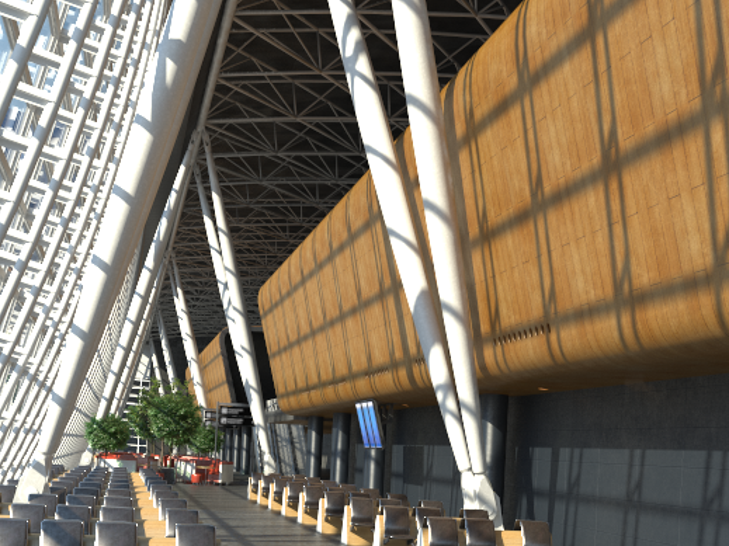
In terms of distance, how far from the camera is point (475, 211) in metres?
20.6

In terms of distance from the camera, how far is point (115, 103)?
21.7 meters

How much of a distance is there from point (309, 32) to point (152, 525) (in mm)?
34593

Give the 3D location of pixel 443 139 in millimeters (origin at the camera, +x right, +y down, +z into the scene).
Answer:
(1307, -2163, 20816)

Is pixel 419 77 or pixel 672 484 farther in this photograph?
pixel 419 77

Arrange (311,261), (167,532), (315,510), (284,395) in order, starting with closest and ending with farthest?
(167,532), (315,510), (311,261), (284,395)

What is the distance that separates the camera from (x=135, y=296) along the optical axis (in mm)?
52061

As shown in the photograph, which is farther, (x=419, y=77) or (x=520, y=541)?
(x=419, y=77)

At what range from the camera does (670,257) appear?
13861 millimetres

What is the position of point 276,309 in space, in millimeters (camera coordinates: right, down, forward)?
(-3193, 1354, 45587)

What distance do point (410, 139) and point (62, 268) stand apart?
6.95 metres

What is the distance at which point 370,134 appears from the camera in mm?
24204

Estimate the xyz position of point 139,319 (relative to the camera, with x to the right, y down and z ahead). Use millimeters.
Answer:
(-9231, 1970, 52153)

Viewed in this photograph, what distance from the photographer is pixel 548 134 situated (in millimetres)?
16938

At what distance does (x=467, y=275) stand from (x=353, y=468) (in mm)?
22405

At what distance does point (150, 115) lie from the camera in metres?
19.9

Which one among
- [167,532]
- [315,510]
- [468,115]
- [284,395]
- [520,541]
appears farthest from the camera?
[284,395]

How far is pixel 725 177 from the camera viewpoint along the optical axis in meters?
12.4

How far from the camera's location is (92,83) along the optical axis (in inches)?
639

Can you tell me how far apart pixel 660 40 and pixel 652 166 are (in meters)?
1.40

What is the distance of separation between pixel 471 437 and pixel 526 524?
14.6ft

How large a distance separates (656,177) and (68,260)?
1095 cm

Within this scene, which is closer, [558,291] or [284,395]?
[558,291]
